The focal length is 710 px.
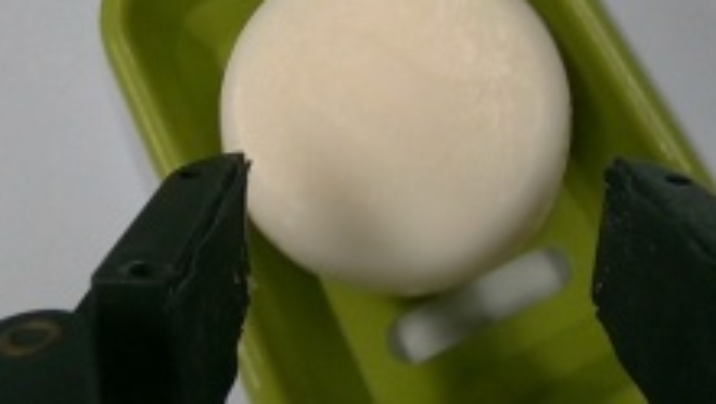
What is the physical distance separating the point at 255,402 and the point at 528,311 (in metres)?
0.060

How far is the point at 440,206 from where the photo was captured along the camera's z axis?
0.119 meters

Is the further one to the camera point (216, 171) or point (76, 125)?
point (76, 125)

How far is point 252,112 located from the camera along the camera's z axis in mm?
124

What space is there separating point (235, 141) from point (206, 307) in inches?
2.08

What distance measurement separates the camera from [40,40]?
0.185 metres

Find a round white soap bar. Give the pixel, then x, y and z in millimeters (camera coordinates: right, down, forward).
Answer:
(398, 112), at (7, -15, 120)

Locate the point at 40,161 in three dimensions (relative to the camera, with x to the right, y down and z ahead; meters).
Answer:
(-0.081, -0.010, 0.179)

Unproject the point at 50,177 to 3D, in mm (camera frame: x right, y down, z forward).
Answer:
(-78, -6, 178)

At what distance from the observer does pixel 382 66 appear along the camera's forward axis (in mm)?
121

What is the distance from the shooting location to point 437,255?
0.396 ft

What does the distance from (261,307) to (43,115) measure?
0.291 feet

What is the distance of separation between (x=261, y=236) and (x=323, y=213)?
0.027 metres

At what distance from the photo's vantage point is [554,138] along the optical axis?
0.122 m

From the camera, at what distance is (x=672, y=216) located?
8.1cm

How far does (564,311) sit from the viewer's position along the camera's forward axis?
150 mm

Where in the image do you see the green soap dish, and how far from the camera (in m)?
(203, 8), 0.160 m

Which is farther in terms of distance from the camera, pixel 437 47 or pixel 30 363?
pixel 437 47

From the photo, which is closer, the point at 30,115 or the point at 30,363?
the point at 30,363
